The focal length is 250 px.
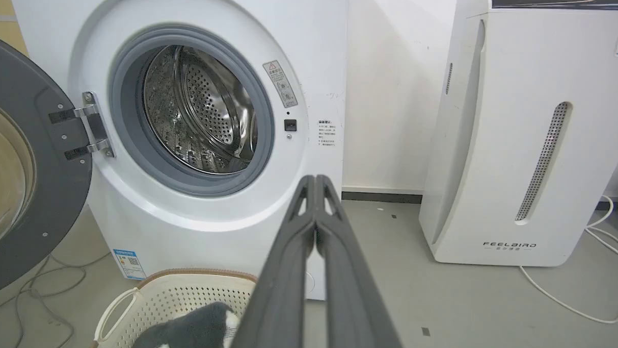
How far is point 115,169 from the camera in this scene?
558 mm

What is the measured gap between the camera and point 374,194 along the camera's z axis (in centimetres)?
105.7

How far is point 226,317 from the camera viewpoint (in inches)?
19.79

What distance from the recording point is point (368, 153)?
3.248 ft

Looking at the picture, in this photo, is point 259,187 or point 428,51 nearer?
point 259,187

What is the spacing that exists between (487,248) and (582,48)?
52.5cm

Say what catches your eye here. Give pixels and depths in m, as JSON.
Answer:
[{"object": "washing machine", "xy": [205, 231], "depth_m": 0.578}]

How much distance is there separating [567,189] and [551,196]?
3.6cm

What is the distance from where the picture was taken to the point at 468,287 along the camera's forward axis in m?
0.689

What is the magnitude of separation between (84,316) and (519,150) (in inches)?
45.40

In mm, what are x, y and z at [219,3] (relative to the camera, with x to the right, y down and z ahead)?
(-141, -268, 383)

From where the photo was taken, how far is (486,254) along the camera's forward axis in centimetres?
71.6

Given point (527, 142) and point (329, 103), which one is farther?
point (527, 142)

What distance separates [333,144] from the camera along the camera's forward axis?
44.4 centimetres

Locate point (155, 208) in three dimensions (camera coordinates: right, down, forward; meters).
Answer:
(-0.358, 0.080, 0.584)

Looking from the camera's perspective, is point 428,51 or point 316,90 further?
point 428,51

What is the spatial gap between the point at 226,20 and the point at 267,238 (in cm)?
42.9

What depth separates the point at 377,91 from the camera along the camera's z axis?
88.8 cm
